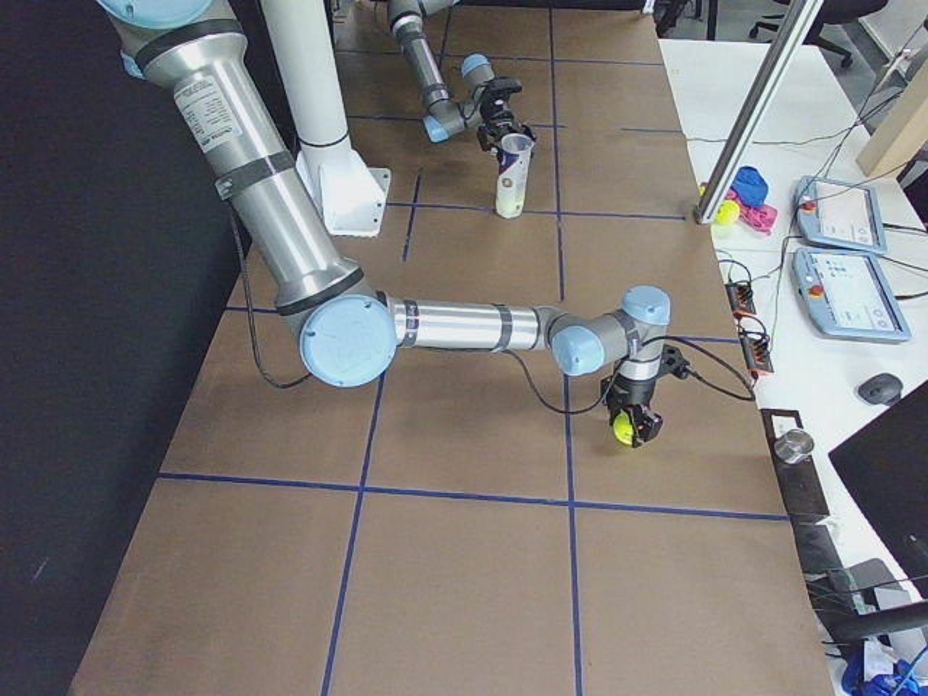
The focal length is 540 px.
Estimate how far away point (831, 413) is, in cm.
122.9
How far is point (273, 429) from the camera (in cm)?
109.3
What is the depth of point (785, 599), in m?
0.91
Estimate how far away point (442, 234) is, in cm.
141.7
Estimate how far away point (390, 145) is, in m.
1.63
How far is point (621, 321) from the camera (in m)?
0.84
